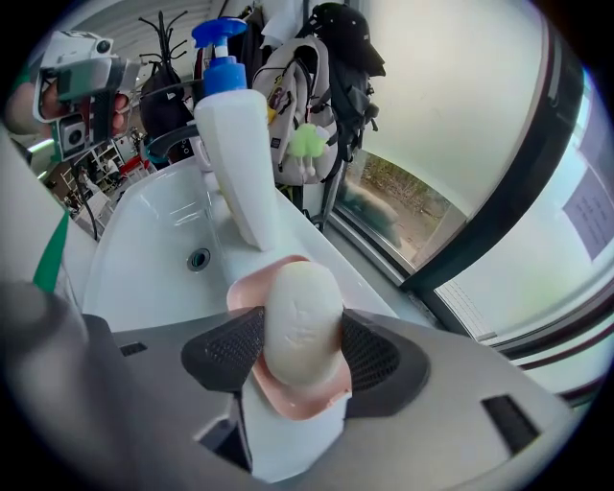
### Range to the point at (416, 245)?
approximately 0.823 m

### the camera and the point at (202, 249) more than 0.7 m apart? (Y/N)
N

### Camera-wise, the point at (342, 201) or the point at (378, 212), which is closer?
the point at (378, 212)

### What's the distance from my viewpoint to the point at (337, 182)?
approximately 1.068 m

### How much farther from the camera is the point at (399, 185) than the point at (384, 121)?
approximately 0.149 m

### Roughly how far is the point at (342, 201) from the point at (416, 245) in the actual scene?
approximately 0.711 m

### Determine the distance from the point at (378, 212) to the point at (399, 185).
approximately 0.291 m

